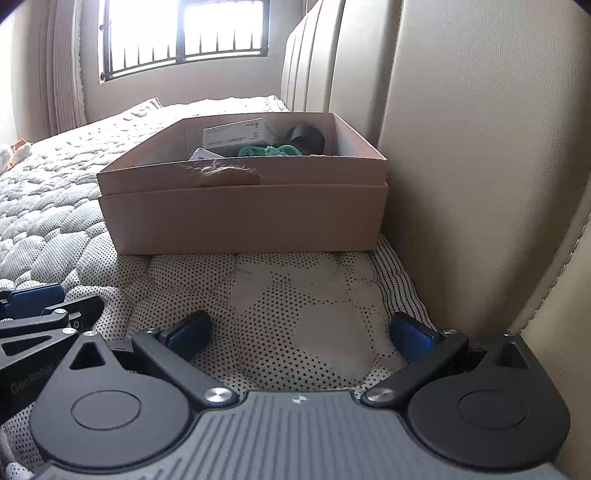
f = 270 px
Query: Measure the straight-line distance from the padded beige headboard at pixel x=480, y=148 to the pink-tan cardboard box at pixel x=244, y=218. Give it in centimeters.
Result: 14.1
Query: Work out which of the pink-tan cardboard box at pixel x=244, y=218 and the surface at x=465, y=292 is closer to the camera.
Result: surface at x=465, y=292
Query: Say the depth of the surface at x=271, y=266. Give it in centimeters.
Result: 17.8
Query: Which of the surface at x=80, y=265 or the surface at x=392, y=472 is the shorter distance from the camera?
Result: surface at x=392, y=472
Query: In this image, is the padded beige headboard at pixel x=480, y=148 over 4 cm away from the camera?
Result: yes
Query: how far is the white labelled packet at pixel x=233, y=139 from the surface at x=508, y=177 in real life
Give it in centimeters.
Result: 24.0
